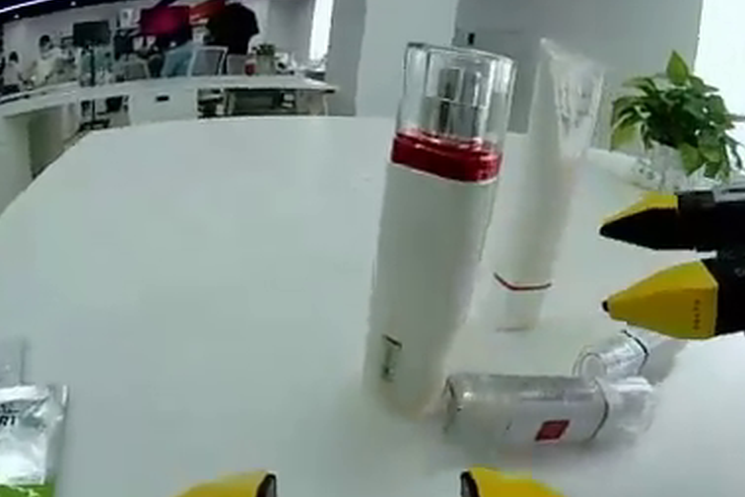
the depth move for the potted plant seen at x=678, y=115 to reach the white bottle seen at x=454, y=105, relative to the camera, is closer
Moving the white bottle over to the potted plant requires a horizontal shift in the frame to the right.
